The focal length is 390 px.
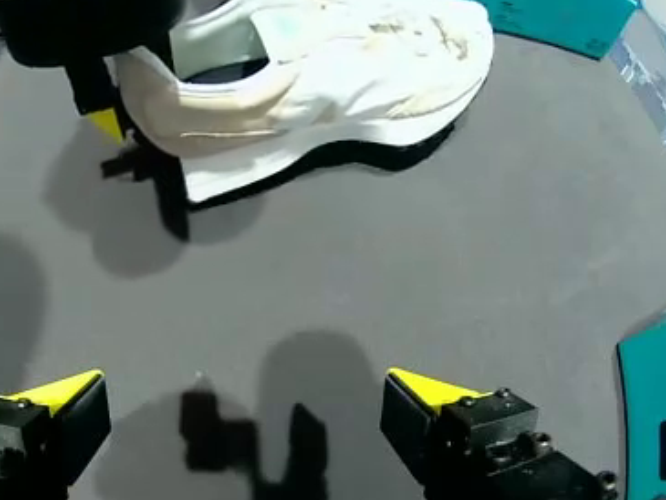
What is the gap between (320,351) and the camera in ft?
0.779

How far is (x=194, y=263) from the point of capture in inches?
9.56

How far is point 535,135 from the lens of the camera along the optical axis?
1.183 ft

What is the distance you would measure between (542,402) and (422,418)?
22.8 cm

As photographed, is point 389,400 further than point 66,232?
No

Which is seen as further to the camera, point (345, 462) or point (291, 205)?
point (291, 205)

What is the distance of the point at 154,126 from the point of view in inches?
7.74

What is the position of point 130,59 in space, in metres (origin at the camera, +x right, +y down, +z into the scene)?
(-0.105, -0.105, 0.171)

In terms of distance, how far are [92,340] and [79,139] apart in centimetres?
17.2

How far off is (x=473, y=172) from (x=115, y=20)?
296 mm

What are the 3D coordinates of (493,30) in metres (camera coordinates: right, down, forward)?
(0.236, -0.288, 0.435)

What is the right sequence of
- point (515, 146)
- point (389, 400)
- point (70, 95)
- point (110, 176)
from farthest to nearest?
point (515, 146) > point (70, 95) > point (110, 176) > point (389, 400)

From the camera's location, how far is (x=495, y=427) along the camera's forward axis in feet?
0.234

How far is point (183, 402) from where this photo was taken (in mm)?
207

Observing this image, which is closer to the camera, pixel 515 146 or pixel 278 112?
pixel 278 112

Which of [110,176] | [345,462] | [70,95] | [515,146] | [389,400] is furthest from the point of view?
[515,146]

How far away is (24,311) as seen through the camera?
20.2cm

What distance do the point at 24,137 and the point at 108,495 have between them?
303 millimetres

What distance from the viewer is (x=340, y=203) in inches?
11.07

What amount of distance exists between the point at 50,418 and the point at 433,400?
0.094 meters

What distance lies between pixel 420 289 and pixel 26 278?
28.2 centimetres

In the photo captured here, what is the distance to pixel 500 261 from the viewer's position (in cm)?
28.9

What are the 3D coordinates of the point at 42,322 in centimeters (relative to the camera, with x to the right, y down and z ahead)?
(-19.1, 5.1, 20.3)
